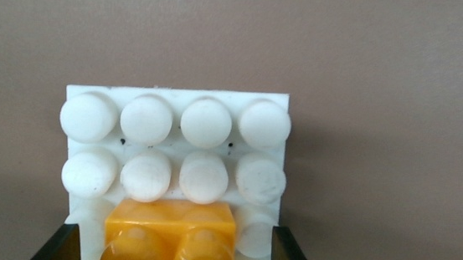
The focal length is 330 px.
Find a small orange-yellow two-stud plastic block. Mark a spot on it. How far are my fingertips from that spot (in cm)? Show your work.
Where the fingertips would meet: at (177, 232), depth ≈ 16.4 cm
Small orange-yellow two-stud plastic block: at (170, 242), depth ≈ 15.6 cm
Ahead = object depth - fingertip depth = 15.6 - 16.4 = -0.8 cm
Right of the fingertips ≈ -0.3 cm
Down from the fingertips ≈ 0.2 cm
Straight-line distance = √(ahead² + right² + down²) = √((-0.8)² + (-0.3)² + 0.2²) = 0.9 cm
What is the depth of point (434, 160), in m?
0.198
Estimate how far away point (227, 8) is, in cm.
18.3
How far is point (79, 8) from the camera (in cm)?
18.2
